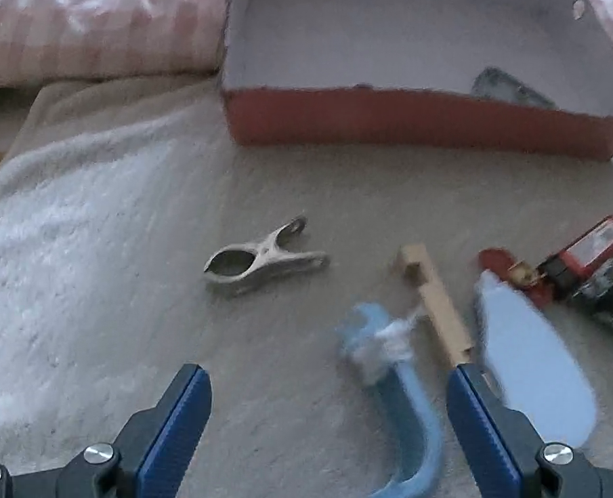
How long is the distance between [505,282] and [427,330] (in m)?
0.040

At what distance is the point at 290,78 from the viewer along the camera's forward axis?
0.833ft

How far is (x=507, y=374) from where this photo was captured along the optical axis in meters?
0.133

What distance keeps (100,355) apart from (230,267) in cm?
6.6

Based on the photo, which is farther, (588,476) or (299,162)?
(299,162)

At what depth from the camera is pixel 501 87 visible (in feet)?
0.844

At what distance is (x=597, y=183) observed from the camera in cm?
22.8

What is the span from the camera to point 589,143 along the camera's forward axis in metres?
0.227

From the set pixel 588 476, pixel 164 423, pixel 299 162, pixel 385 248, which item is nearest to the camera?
pixel 588 476

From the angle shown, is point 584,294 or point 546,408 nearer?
point 546,408

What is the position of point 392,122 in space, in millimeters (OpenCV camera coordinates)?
(47, -70, 219)

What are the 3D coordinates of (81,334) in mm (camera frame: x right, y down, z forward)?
(-96, 35, 156)

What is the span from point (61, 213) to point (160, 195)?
0.060 metres

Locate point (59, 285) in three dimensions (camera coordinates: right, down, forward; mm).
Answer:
(-117, 16, 171)

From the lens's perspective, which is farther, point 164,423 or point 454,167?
point 454,167

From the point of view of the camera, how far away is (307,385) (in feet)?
0.476

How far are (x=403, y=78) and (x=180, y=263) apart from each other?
187 millimetres

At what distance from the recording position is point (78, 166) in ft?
0.743

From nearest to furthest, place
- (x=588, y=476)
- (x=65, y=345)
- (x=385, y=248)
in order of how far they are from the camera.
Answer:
1. (x=588, y=476)
2. (x=65, y=345)
3. (x=385, y=248)

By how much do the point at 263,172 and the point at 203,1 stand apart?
16.9 cm

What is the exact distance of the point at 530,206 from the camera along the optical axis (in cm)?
20.9

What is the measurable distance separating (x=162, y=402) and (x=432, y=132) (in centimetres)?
20.1

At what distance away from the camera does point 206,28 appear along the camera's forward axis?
0.275 m
